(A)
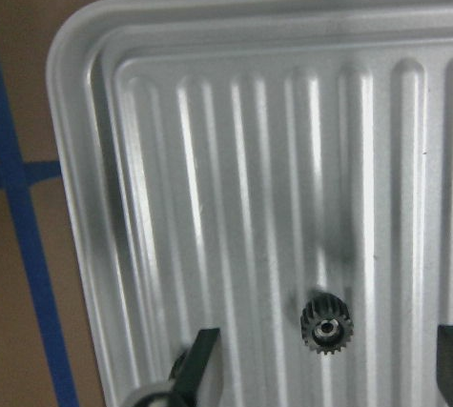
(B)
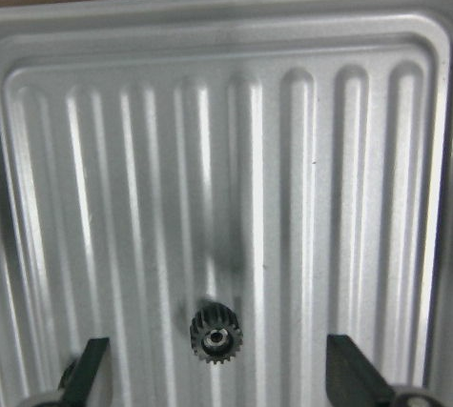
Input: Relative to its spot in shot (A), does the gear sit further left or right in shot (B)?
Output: left
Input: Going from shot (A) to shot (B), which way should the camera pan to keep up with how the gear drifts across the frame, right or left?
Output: left
